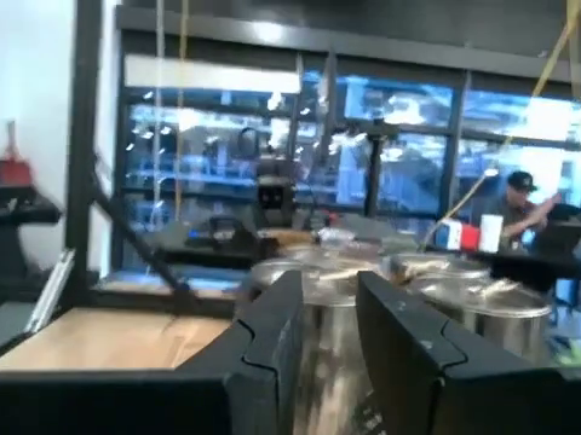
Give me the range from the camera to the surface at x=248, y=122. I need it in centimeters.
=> 290.9 centimeters
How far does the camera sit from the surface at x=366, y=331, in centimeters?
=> 9.3 centimeters
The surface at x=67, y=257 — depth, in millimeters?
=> 707 millimeters
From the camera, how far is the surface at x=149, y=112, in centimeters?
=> 287.9 centimeters
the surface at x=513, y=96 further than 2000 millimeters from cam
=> yes
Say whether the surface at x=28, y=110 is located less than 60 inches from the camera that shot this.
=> no
